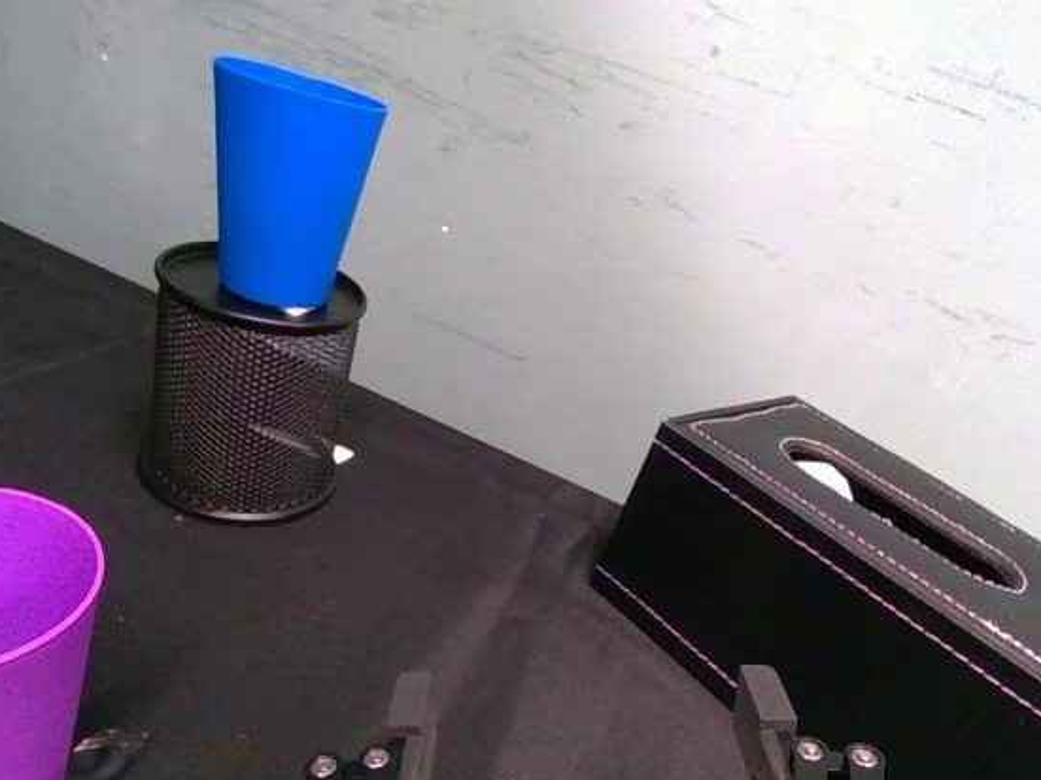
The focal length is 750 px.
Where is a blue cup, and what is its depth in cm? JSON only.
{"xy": [299, 133], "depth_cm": 25.7}
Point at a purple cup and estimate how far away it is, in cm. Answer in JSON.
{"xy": [14, 558], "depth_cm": 18.8}
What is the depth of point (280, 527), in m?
0.33
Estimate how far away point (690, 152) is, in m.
0.60
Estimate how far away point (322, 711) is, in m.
0.26
